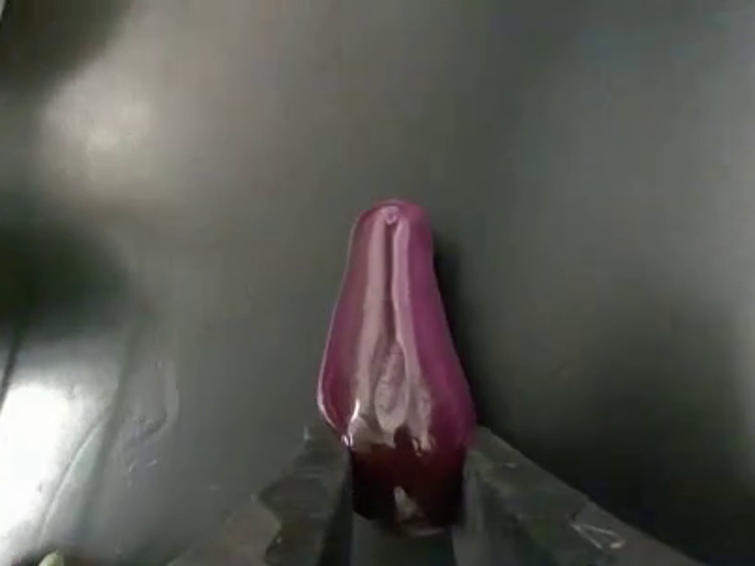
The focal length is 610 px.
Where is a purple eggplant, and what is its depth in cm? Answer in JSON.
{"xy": [392, 392], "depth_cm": 9.6}
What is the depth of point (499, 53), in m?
0.11
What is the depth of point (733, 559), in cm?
9.2
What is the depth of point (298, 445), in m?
0.13
